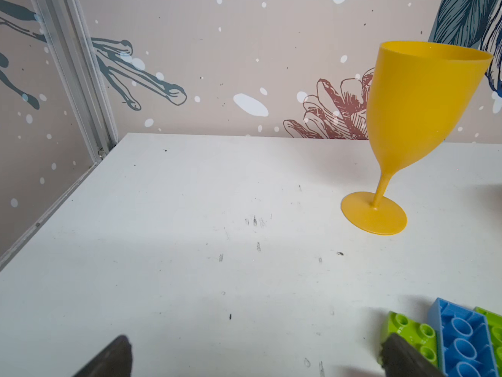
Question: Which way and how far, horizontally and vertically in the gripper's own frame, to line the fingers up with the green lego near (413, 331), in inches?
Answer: right 4.5; down 3.0

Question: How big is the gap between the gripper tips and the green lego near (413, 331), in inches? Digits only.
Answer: 6.0

